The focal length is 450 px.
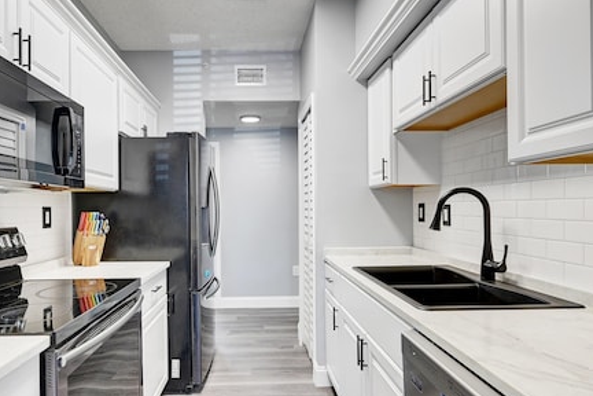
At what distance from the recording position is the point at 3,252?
1.83 meters

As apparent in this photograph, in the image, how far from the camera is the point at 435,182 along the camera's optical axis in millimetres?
2664

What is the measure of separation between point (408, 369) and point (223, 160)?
4.16m

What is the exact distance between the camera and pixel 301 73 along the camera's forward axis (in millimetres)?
4066

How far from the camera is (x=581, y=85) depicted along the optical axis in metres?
1.15

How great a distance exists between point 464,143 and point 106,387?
2007mm

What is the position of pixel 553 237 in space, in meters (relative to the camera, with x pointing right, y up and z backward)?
(0.92, -0.14, -1.69)

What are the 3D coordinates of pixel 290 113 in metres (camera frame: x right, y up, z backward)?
(-0.07, 0.84, -4.55)

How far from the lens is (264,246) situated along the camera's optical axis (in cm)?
528

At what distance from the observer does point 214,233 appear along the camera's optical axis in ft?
10.5

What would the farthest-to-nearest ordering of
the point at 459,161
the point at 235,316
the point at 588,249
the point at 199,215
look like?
the point at 235,316 → the point at 199,215 → the point at 459,161 → the point at 588,249

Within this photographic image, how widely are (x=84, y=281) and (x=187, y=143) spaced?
1.18 m

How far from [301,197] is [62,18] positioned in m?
2.49

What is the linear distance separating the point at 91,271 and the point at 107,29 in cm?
213

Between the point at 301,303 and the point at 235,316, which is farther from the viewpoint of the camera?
the point at 235,316

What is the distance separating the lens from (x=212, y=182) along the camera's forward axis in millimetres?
3190

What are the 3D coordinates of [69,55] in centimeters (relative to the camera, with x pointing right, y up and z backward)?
(-110, 68, -210)

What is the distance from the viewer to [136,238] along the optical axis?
2813 millimetres

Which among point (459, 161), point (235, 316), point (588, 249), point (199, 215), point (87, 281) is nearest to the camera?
point (588, 249)

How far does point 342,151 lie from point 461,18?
1431mm

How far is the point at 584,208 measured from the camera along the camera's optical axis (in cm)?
155

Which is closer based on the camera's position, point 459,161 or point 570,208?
point 570,208

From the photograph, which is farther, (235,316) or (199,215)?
(235,316)
